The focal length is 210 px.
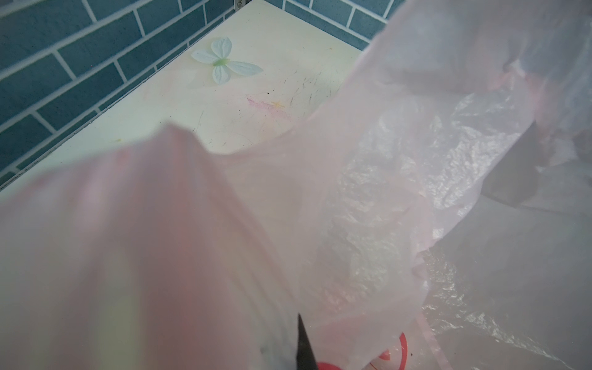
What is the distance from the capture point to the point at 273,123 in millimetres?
322

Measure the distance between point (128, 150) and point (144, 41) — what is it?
0.696 ft

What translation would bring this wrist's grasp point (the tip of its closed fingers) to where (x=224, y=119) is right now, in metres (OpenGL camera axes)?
(-0.096, 0.163, -0.214)

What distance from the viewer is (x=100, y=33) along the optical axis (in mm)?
287

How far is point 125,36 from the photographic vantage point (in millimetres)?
316

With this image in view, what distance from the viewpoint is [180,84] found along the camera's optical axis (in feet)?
1.054

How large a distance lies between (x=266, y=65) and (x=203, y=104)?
0.142m

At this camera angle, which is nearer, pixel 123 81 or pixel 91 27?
pixel 91 27

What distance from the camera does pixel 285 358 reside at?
0.217ft

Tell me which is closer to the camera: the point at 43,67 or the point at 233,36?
the point at 43,67

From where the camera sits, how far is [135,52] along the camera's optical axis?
0.339 m

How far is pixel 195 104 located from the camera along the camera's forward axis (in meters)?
0.310

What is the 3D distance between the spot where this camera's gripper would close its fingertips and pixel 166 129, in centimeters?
28.2

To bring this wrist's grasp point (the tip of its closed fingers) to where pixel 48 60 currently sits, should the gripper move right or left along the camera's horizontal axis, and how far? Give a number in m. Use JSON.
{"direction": "left", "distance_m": 0.291}

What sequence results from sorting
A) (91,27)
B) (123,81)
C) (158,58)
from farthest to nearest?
(158,58)
(123,81)
(91,27)

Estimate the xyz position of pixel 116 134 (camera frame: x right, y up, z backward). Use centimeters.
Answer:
(-22.4, 8.0, -26.9)

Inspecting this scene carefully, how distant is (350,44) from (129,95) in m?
0.427

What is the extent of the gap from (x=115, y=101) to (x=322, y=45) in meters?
0.393

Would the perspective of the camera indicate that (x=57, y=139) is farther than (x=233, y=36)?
No

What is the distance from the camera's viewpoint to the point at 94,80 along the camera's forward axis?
30.5cm

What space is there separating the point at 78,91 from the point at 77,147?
0.101 m

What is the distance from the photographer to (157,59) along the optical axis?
381mm

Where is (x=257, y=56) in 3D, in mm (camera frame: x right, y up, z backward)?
(-58, 246, -379)

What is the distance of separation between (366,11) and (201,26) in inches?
13.49

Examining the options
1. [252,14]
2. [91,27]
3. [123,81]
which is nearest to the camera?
[91,27]

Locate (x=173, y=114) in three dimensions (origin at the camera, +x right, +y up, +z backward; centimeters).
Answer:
(-16.5, 11.5, -29.7)
